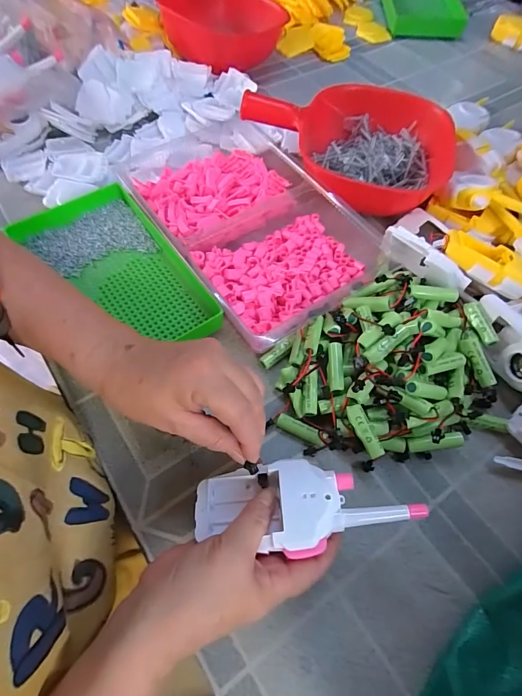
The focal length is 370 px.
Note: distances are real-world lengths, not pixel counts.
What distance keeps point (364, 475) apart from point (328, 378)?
0.325ft

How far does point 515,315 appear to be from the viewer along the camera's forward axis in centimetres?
38.8

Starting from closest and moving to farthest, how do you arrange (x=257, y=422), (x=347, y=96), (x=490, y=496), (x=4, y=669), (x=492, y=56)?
(x=4, y=669)
(x=257, y=422)
(x=490, y=496)
(x=347, y=96)
(x=492, y=56)

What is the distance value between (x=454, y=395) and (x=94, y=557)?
34.4cm

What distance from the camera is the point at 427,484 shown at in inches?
14.00

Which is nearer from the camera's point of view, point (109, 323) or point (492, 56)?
point (109, 323)

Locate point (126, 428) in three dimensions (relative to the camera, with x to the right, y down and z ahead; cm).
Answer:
(-13.4, 8.0, 36.8)

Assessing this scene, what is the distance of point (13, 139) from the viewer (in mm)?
535

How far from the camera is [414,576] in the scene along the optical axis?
1.046 ft

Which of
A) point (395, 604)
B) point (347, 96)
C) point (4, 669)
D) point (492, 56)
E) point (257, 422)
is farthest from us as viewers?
point (492, 56)

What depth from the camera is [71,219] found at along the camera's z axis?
46.8 cm

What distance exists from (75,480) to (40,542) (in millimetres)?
76

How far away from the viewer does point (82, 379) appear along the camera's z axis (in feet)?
0.885

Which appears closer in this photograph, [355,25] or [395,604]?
[395,604]

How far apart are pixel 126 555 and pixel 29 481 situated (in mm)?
149

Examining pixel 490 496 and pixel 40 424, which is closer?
pixel 40 424

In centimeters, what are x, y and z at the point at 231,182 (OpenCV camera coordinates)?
(-4.0, -22.4, 50.4)

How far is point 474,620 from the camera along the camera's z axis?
0.292 meters

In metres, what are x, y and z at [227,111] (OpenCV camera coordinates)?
(-0.052, -0.371, 0.587)

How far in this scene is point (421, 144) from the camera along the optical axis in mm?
547

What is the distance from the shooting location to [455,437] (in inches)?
13.72

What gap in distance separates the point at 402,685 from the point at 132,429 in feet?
1.021

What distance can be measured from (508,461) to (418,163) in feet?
1.347
